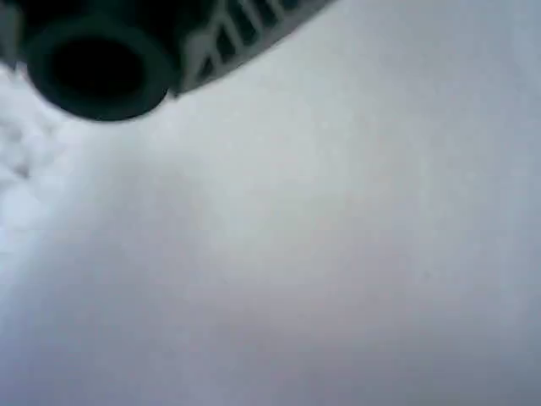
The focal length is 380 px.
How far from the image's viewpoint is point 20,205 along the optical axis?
18.4 cm

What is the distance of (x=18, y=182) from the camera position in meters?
0.179

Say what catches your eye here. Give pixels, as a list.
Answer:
- black sleeve (97, 71)
